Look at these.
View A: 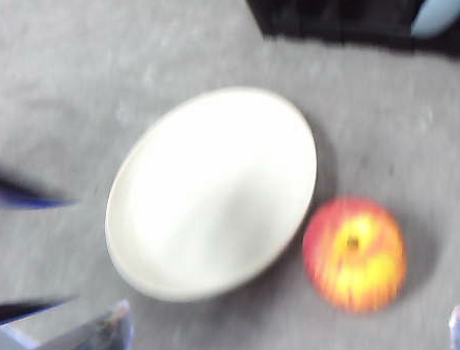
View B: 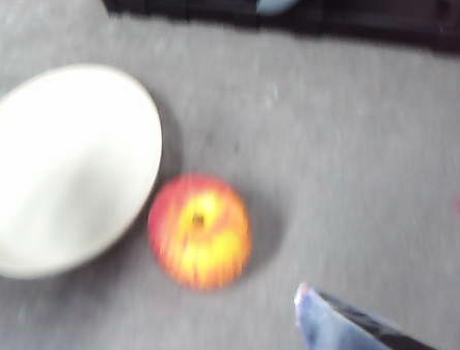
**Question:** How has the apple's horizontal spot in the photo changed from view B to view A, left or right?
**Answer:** right

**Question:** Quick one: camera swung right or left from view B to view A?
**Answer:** left

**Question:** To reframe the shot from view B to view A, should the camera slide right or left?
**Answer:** left

